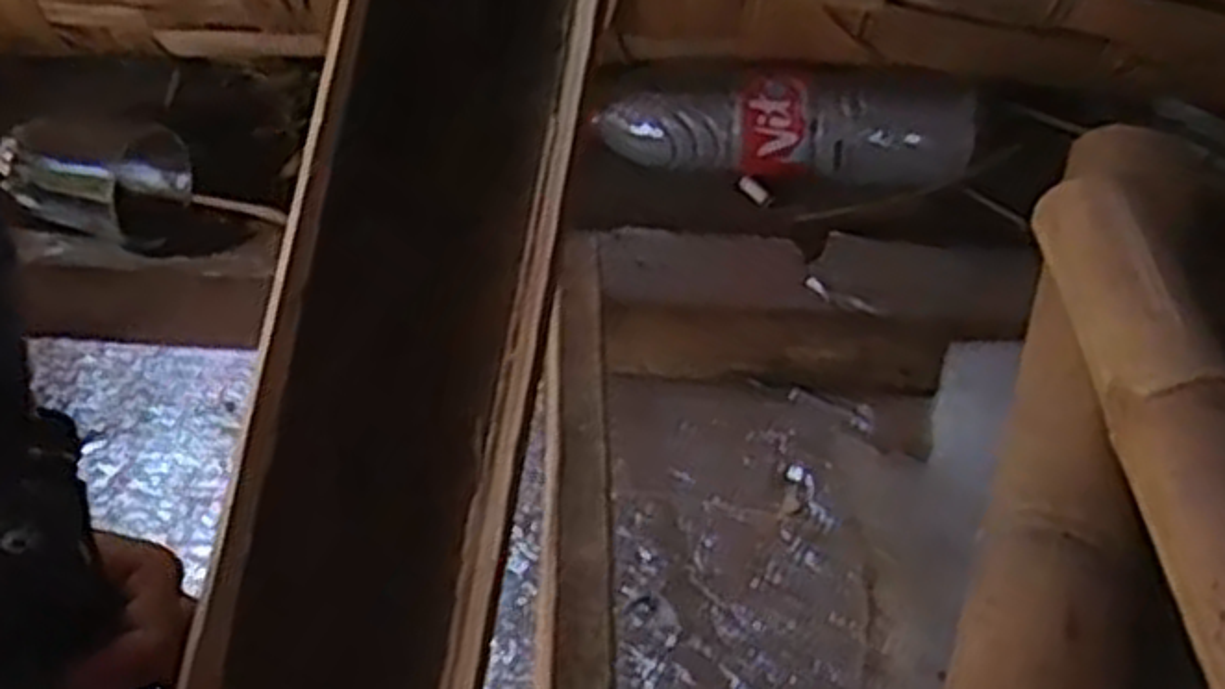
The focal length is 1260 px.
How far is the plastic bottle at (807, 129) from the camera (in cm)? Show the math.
Edge pixels: (592, 118), (975, 141)
Physical size ≈ 21.3 cm
Size in the image = √((975 − 592)² + (141 − 118)²) = 384 px
Distance from the camera = focal length × physical size ÷ size in the image = 1260 × 21.3 ÷ 384 = 69.9 cm
